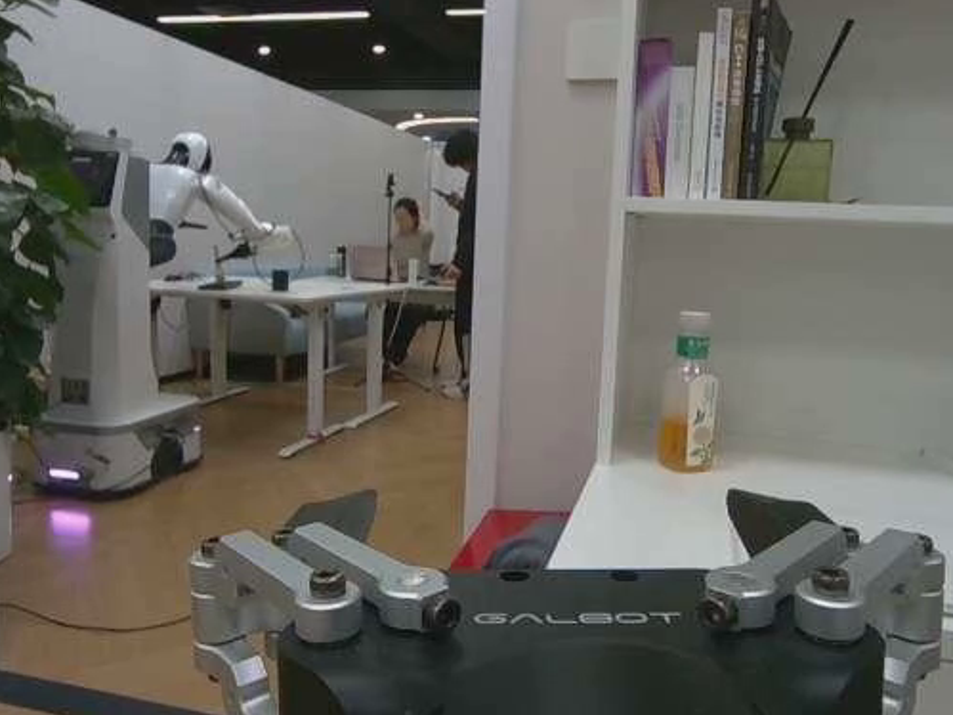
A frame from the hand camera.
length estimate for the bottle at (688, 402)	20.2 centimeters.
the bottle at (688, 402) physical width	6.7 centimeters.
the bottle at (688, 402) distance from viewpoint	94.6 centimeters.
